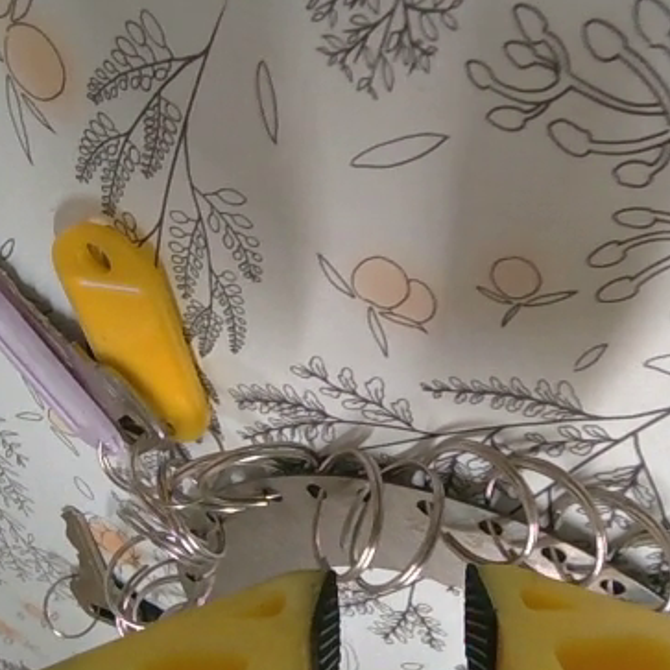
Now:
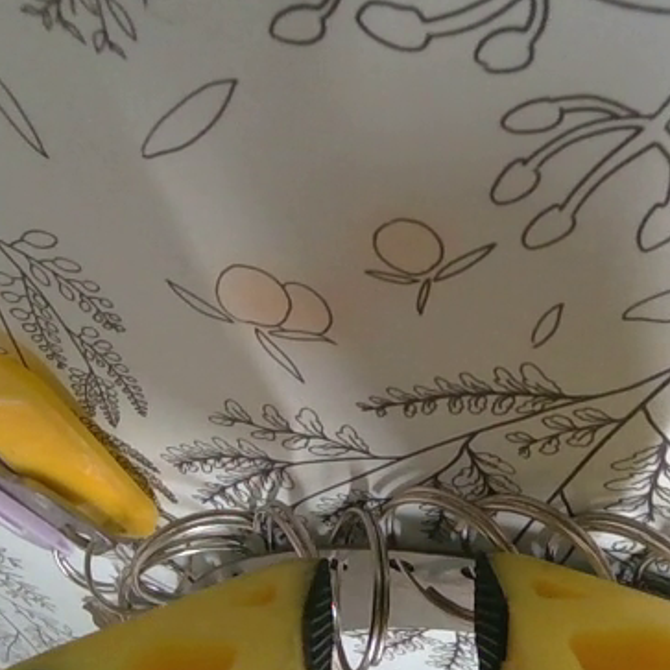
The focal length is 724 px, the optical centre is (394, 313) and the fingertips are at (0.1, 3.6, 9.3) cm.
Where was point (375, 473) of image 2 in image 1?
[408, 443]
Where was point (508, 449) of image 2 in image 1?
[523, 445]
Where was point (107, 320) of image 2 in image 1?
[250, 270]
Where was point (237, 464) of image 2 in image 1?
[293, 411]
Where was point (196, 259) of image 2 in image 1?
[351, 244]
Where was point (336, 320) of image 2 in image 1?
[437, 316]
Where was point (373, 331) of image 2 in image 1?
[461, 330]
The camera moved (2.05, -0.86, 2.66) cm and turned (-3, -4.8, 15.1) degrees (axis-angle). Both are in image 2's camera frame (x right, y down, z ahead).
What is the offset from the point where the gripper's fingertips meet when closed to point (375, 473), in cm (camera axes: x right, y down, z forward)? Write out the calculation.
Match in image 1: (408, 443)
Lens distortion: small
Corrected for the turn = (408, 443) rotated by (3, 4.8, -15.1) degrees = (496, 389)
Shift in x = 496 − 375 = 121 px
Pixels from centre = 496 − 394 = 102 px
Depth = (focal length × move right − pixels from centre × move ahead) ÷ shift = (724 × 2.05 − 102 × 2.66) ÷ 121 = (1484.2 − 271.32) ÷ 121 = 1212.88 ÷ 121 = 10.0 cm
Right of the camera = (x − centre x) × depth ÷ focal length = (375 − 394) × 10.0 ÷ 724 = -0.3 cm
Down from the camera = (y − centre y) × depth ÷ focal length = (473 − 313) × 10.0 ÷ 724 = 2.2 cm
Offset = (right, down, depth) − fingertips = (-0.3, 2.2, 10.0) − (0.1, 3.6, 9.3) = (-0.4, -1.4, 0.7) cm
Would closing now pinch that exact spot? maybe
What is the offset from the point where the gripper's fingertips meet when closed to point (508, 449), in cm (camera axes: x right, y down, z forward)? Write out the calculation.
Match in image 1: (523, 445)
Lens distortion: small
Corrected for the turn = (523, 445) rotated by (3, 4.8, -15.1) degrees = (611, 362)
Shift in x = 611 − 508 = 103 px
Pixels from centre = 611 − 394 = 217 px
Depth = (focal length × move right − pixels from centre × move ahead) ÷ shift = (724 × 2.05 − 217 × 2.66) ÷ 103 = (1484.2 − 577.22) ÷ 103 = 906.98 ÷ 103 = 8.8 cm
Right of the camera = (x − centre x) × depth ÷ focal length = (508 − 394) × 8.8 ÷ 724 = 1.4 cm
Down from the camera = (y − centre y) × depth ÷ focal length = (449 − 313) × 8.8 ÷ 724 = 1.7 cm
Offset = (right, down, depth) − fingertips = (1.4, 1.7, 8.8) − (0.1, 3.6, 9.3) = (1.3, -1.9, -0.5) cm
Would closing now pinch that exact spot? no
